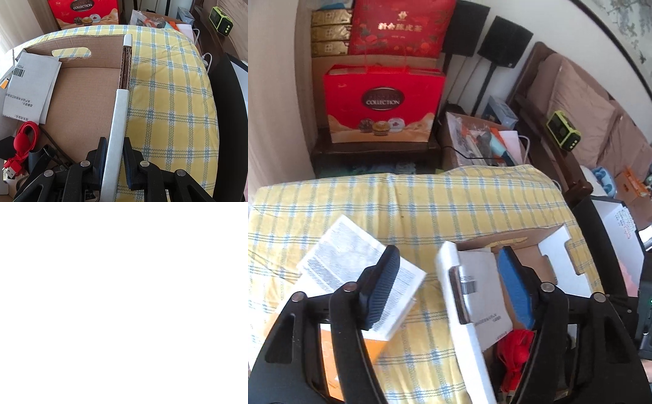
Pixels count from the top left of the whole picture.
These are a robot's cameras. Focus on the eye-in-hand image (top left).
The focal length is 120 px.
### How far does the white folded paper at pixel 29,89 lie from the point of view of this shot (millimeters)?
Roughly 137mm

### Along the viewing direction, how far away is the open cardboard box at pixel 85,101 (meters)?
Roughly 0.156m

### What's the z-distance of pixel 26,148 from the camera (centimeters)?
Roughly 9.9cm

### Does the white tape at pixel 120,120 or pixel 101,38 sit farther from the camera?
Pixel 101,38

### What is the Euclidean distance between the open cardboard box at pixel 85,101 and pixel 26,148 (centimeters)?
Roughly 10.1cm

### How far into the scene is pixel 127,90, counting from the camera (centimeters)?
Roughly 8.9cm

